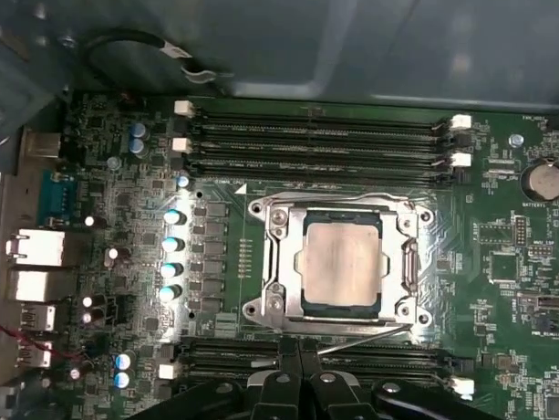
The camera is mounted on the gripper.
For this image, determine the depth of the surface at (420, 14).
13 cm
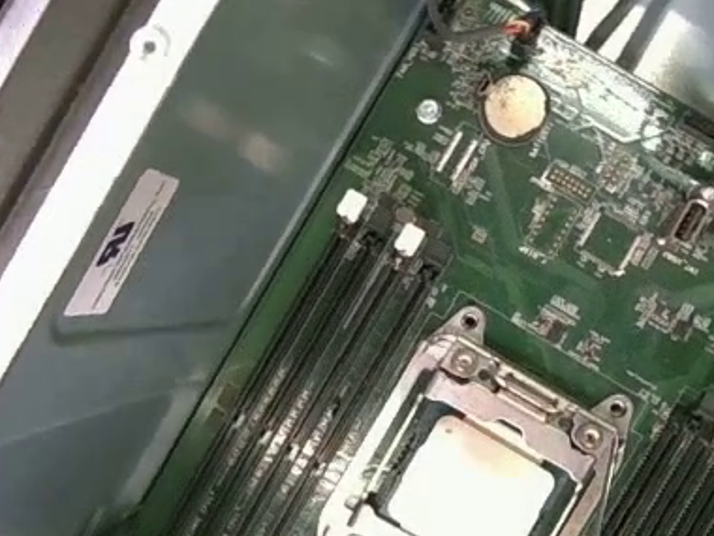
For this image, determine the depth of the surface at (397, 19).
23 cm
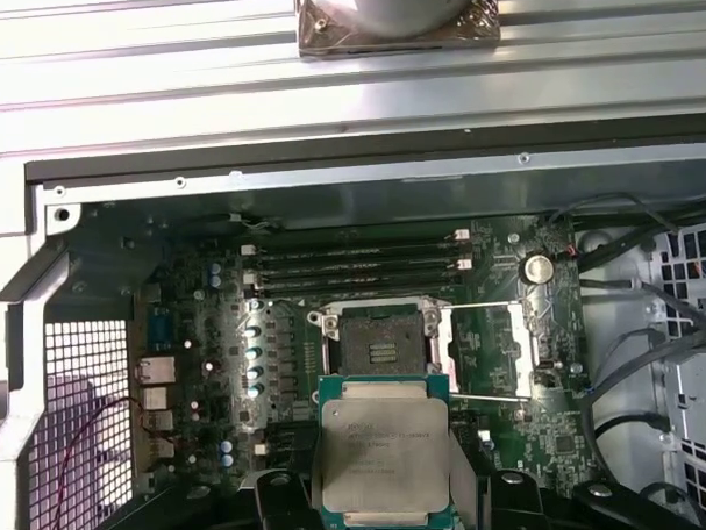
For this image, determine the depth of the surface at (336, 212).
30 cm
